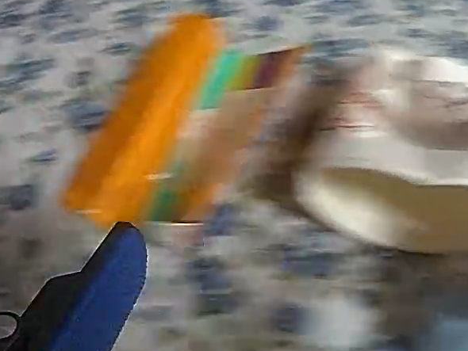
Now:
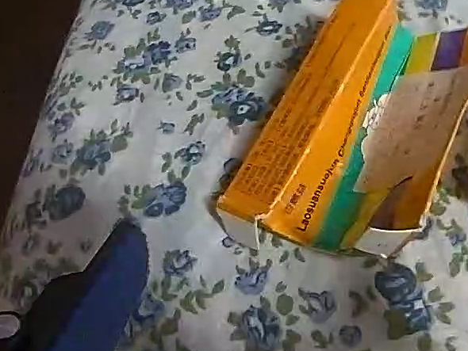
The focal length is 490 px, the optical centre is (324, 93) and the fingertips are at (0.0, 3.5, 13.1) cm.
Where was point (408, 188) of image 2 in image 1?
[207, 191]
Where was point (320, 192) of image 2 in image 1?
[140, 192]
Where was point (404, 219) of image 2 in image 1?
[193, 216]
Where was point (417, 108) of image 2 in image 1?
[232, 121]
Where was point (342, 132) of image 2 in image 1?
[165, 142]
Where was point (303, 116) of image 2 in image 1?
[130, 128]
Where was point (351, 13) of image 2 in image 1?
[175, 38]
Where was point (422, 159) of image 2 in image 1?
[223, 167]
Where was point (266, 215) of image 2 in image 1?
[93, 210]
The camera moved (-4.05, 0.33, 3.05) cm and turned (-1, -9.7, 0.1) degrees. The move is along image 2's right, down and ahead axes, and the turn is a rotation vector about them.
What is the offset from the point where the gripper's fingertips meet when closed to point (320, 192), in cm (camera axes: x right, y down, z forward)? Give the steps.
Same point in image 1: (140, 192)
Lens distortion: too large to triangulate
Estimated depth ≈ 16.3 cm
Right of the camera = (x - centre x) * depth / focal length = (320 - 324) * 16.3 / 490 = -0.1 cm
Down from the camera = (y - centre y) * depth / focal length = (192 - 93) * 16.3 / 490 = 3.3 cm
Offset = (right, down, depth) - fingertips = (-0.1, 3.3, 16.3) - (0.0, 3.5, 13.1) = (-0.1, -0.2, 3.2) cm
Would the fingertips close on that exact spot? no
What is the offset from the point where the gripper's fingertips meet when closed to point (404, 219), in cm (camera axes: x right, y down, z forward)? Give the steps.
Same point in image 1: (193, 216)
Lens distortion: small
Without the rotation = (193, 216) rotated by (1, 9.7, -0.1) degrees = (279, 204)
Parallax in x = 279 - 404 = -125 px
Pixels from centre = 279 - 324 = -45 px
Depth = (focal length * move right - pixels from centre * move ahead) / parallax = (490 * (-4.05) - (-45) * 3.05) / (-125) = (-1984.5 - (-137.25)) / (-125) = -1847.25 / (-125) = 14.8 cm
Right of the camera ≈ 2.5 cm
Down from the camera ≈ 3.9 cm
Offset = (right, down, depth) - fingertips = (2.5, 3.9, 14.8) - (0.0, 3.5, 13.1) = (2.5, 0.4, 1.7) cm
Would the fingertips close on that exact spot? maybe
